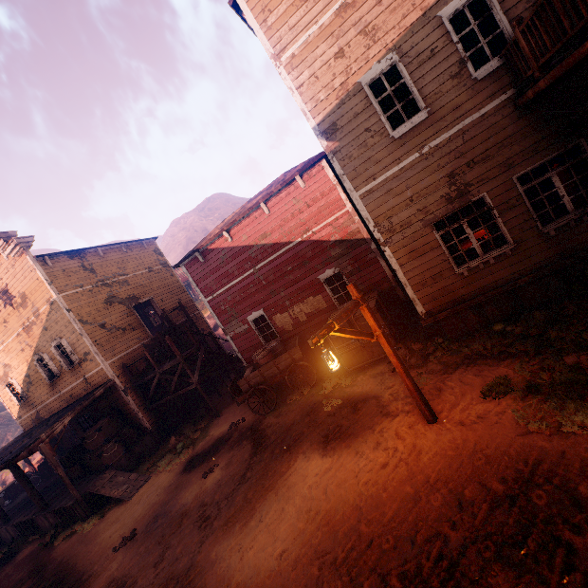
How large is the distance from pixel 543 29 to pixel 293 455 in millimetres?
10120

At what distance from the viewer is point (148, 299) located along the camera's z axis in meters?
18.8

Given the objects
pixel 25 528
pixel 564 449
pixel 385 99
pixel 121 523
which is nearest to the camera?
pixel 564 449

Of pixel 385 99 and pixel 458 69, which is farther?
pixel 385 99

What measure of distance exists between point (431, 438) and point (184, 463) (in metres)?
9.72

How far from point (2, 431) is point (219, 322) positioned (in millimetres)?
52721

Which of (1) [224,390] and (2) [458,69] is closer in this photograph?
(2) [458,69]

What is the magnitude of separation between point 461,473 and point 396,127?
8133 mm

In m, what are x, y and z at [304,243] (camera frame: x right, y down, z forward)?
(0.43, -2.04, 12.15)

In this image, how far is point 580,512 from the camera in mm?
3686

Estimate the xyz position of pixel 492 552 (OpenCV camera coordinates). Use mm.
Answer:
(2465, 3207, 3807)

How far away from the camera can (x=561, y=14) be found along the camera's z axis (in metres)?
4.47

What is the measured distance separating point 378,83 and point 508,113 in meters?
7.96

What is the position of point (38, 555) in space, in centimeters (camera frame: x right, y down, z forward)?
(-975, 996, 1163)

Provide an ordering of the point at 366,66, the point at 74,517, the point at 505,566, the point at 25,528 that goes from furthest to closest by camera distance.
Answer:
the point at 25,528, the point at 74,517, the point at 366,66, the point at 505,566

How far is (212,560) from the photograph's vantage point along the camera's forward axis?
6.35 m

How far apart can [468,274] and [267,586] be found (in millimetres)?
7938

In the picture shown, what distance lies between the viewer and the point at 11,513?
52.5ft

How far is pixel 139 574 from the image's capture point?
286 inches

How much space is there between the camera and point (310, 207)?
38.3ft

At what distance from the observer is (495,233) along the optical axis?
25.3ft

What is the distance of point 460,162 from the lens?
7370 mm

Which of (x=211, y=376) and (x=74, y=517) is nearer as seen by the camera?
(x=74, y=517)
